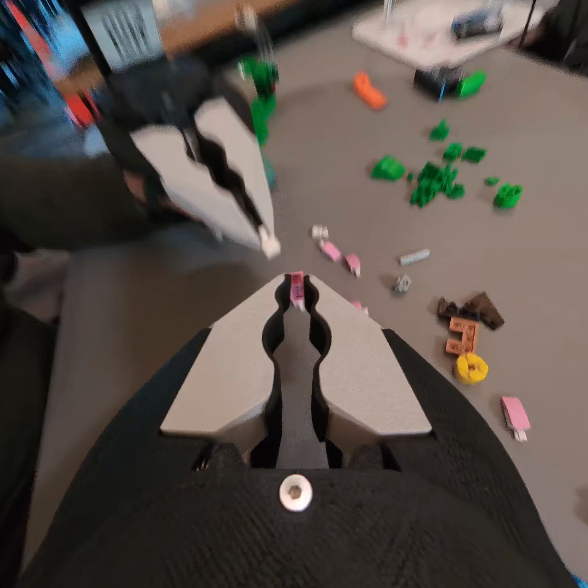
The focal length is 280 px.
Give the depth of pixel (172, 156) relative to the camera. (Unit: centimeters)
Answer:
16.1 cm
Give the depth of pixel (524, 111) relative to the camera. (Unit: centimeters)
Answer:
27.6 cm
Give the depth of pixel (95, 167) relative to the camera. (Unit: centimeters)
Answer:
27.8 cm
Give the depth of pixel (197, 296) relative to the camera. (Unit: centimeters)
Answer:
25.1 cm
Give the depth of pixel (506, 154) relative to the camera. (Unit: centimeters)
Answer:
25.2 cm
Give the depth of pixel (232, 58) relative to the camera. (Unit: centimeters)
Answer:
54.0 cm
